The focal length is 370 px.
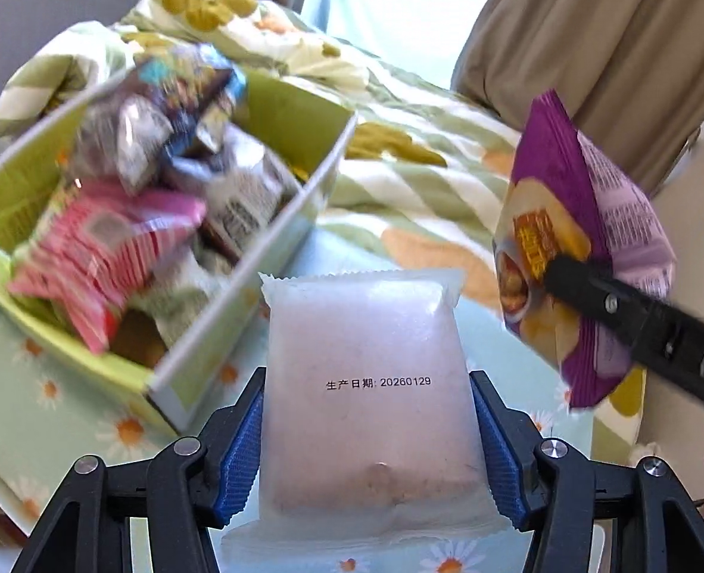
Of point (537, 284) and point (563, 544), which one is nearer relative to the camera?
point (563, 544)

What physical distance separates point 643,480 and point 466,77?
1491 millimetres

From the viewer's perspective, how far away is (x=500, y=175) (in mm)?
982

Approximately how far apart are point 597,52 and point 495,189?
0.784 meters

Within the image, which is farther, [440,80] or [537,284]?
[440,80]

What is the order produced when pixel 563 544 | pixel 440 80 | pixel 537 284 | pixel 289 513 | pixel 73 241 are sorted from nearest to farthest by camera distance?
pixel 563 544 < pixel 289 513 < pixel 537 284 < pixel 73 241 < pixel 440 80

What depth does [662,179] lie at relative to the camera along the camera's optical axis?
111.4 cm

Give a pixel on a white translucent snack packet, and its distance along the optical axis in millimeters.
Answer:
[365,393], 106 millimeters

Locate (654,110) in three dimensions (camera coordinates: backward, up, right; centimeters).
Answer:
(-97.9, 72.7, 122.1)

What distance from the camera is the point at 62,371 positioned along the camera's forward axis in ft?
0.888

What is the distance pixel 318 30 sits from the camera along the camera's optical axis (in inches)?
51.42

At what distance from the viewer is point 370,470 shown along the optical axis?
9.4cm

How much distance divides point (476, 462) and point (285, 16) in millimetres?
1511

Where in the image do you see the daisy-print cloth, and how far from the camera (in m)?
[433, 566], 0.262 m

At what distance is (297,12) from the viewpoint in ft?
4.360

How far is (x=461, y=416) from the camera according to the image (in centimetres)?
10.1

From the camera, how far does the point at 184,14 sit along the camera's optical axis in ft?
2.807

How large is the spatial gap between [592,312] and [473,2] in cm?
153.9

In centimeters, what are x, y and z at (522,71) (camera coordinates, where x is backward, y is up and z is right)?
(-107.0, 78.9, 61.2)

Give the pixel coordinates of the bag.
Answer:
(576,238)

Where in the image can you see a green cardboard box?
(16,250)
